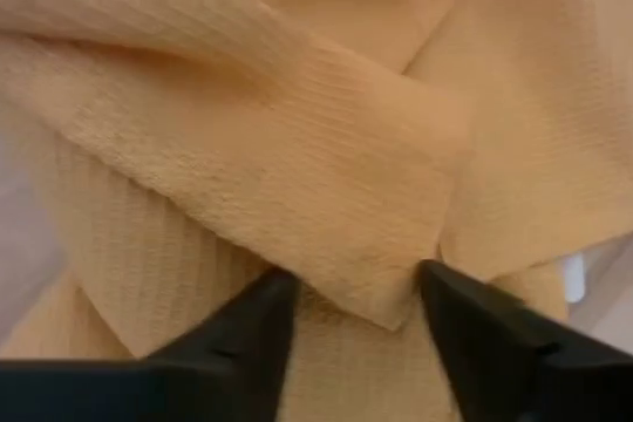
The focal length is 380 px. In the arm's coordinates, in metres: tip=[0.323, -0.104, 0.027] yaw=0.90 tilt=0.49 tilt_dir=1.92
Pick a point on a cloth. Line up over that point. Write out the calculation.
Cloth: at (346, 138)
Going straight down, the gripper lands at: (354, 280)
Error right in the image: about 0.000 m
Error up in the image: about 0.042 m
Image right, in the arm's axes = (cos(yaw), sin(yaw)) = (cos(0.90), sin(0.90)) = (0.622, 0.783)
Image up, in the arm's axes = (-sin(yaw), cos(yaw)) = (-0.783, 0.622)
Move = error right * image right + error up * image up = 0.000 * (0.622, 0.783) + 0.042 * (-0.783, 0.622) = (-0.033, 0.026) m
Goal = tip + move = (0.323, -0.104) + (-0.033, 0.026) = (0.290, -0.078) m
Length of the move = sqrt((-0.033)^2 + 0.026^2) = 0.042 m
Already lined up (within 0.02 m)? 0.042 >= 0.02, so no
